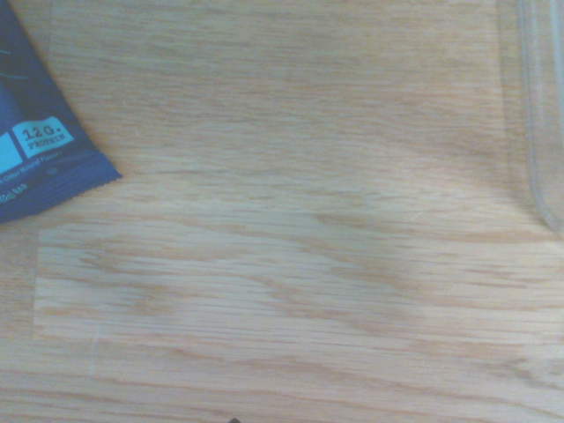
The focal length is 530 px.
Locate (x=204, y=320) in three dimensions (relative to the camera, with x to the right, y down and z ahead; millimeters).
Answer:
(-29, 42, 199)

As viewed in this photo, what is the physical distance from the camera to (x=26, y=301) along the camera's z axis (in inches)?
7.88

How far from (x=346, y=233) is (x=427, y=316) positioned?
43mm

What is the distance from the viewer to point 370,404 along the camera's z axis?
7.74 inches

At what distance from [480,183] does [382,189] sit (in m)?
0.036

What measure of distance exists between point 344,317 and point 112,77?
0.413 ft

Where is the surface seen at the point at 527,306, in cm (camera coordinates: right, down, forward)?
(8.9, 3.6, 19.7)

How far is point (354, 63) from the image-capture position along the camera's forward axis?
20.2 cm

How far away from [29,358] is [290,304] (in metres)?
0.098

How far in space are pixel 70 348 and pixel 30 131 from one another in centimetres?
8.0

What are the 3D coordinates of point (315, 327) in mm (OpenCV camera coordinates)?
(12, 45, 198)

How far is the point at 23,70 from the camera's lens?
188mm

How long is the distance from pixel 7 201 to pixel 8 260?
0.028 metres

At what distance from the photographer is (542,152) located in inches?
7.85

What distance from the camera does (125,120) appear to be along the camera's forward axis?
8.00 inches

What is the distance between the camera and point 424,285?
0.650ft

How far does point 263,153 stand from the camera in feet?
0.661

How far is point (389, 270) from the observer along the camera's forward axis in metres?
0.199
